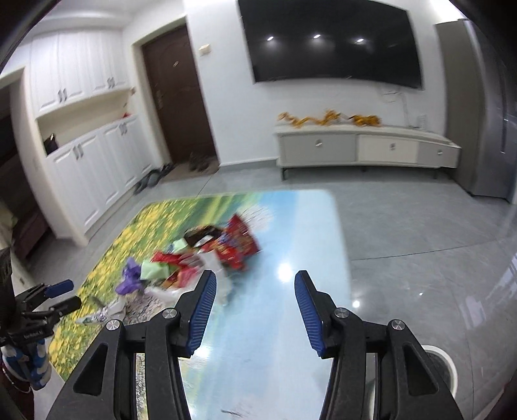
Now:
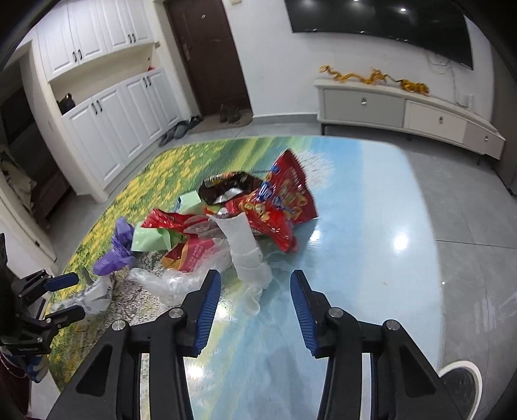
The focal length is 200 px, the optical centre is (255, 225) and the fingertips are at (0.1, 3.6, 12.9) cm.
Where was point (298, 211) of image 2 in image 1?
[246, 248]
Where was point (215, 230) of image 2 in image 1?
[198, 261]
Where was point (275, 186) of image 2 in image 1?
[231, 234]
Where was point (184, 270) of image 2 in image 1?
[180, 287]
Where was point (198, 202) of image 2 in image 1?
[185, 246]
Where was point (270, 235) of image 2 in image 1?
[230, 263]
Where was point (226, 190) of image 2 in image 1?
[201, 237]
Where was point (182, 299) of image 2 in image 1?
[176, 301]
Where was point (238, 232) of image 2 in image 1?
[211, 261]
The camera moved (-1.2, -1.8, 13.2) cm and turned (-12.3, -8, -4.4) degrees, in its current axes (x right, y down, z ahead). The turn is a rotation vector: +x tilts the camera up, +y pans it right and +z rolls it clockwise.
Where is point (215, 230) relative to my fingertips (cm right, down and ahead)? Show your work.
Match in image 1: (198, 261)
Lens distortion: too large to triangulate
Depth by eye ~ 18.6 cm
Right of the camera = (x - centre x) * depth / focal length = (215 - 255) * 18.6 / 200 = -3.7 cm
Down from the camera = (y - centre y) * depth / focal length = (230 - 225) * 18.6 / 200 = 0.5 cm
Offset = (right, down, depth) - fingertips = (-3.7, 0.5, 18.6) - (0.1, 3.6, 12.9) = (-3.8, -3.1, 5.7) cm
Would closing now pinch that exact spot? no
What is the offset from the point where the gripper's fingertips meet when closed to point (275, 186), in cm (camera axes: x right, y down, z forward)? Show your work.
Match in image 1: (231, 234)
Lens distortion: too large to triangulate
Depth by eye ~ 16.8 cm
Right of the camera = (x - centre x) * depth / focal length = (275 - 255) * 16.8 / 200 = 1.7 cm
Down from the camera = (y - centre y) * depth / focal length = (186 - 225) * 16.8 / 200 = -3.3 cm
Offset = (right, down, depth) - fingertips = (1.7, -3.3, 16.8) - (0.1, 3.6, 12.9) = (1.6, -6.9, 3.9) cm
Would closing now pinch that exact spot? no
